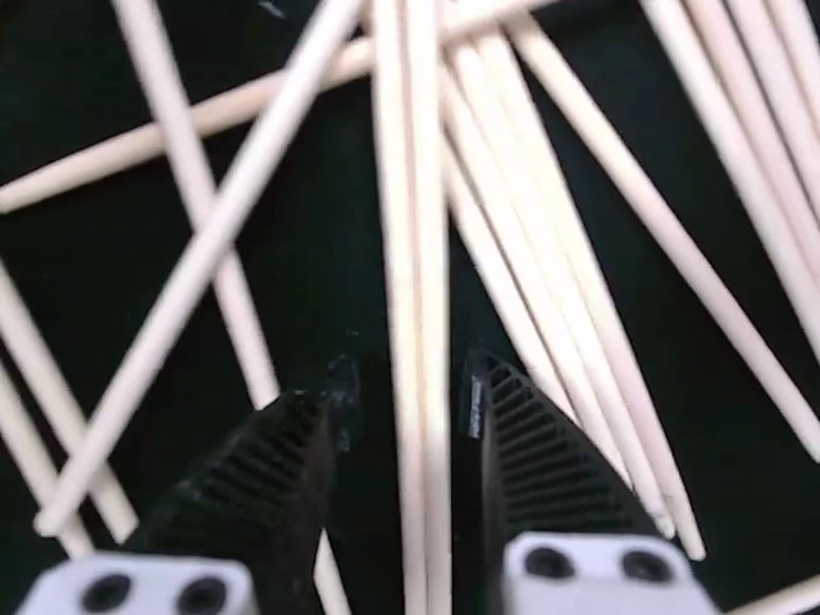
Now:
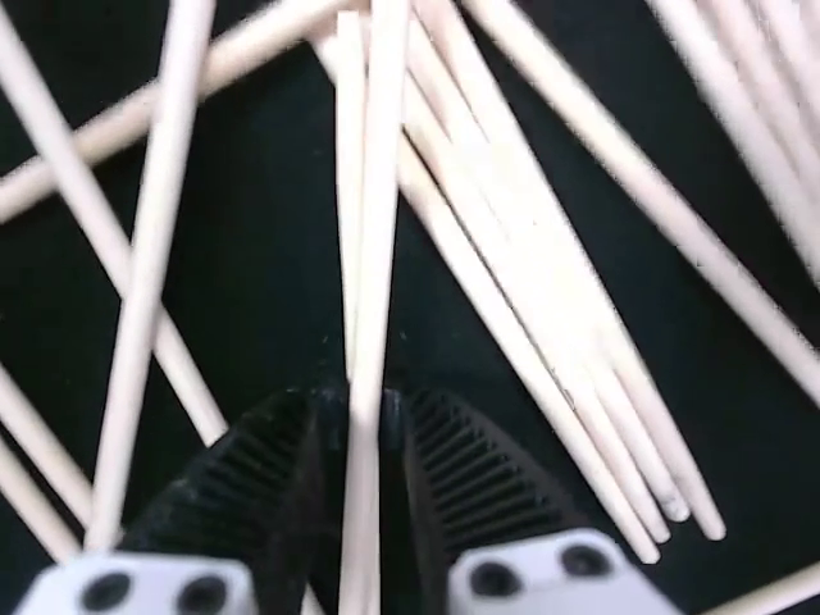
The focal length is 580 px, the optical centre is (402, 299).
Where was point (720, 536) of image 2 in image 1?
[701, 556]
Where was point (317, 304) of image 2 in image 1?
[352, 300]
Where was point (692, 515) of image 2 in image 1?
[677, 534]
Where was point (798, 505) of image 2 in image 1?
[769, 533]
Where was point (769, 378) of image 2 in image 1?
[752, 410]
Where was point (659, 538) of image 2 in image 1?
hidden
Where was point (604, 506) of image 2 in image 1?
hidden
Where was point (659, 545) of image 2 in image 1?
hidden
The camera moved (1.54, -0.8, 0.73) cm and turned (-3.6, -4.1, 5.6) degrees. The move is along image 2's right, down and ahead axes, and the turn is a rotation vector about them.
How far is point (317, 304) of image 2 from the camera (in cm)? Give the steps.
Same point in image 1: (352, 300)
Lens distortion: small
Without the rotation = (352, 300) rotated by (3.6, 4.1, -5.6) degrees = (392, 266)
Shift in x = 392 − 317 = 75 px
Pixels from centre = 392 − 402 = -10 px
Depth = (focal length × move right − pixels from centre × move ahead) / shift = (580 × 1.54 − (-10) × 0.73) / 75 = (893.2 − (-7.3)) / 75 = 900.5 / 75 = 12.0 cm
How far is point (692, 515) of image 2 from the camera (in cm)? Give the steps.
Same point in image 1: (677, 534)
Lens distortion: small
Without the rotation = (677, 534) rotated by (3.6, 4.1, -5.6) degrees = (743, 471)
Shift in x = 743 − 692 = 51 px
Pixels from centre = 743 − 402 = 341 px
Depth = (focal length × move right − pixels from centre × move ahead) / shift = (580 × 1.54 − 341 × 0.73) / 51 = (893.2 − 248.93) / 51 = 644.27 / 51 = 12.6 cm
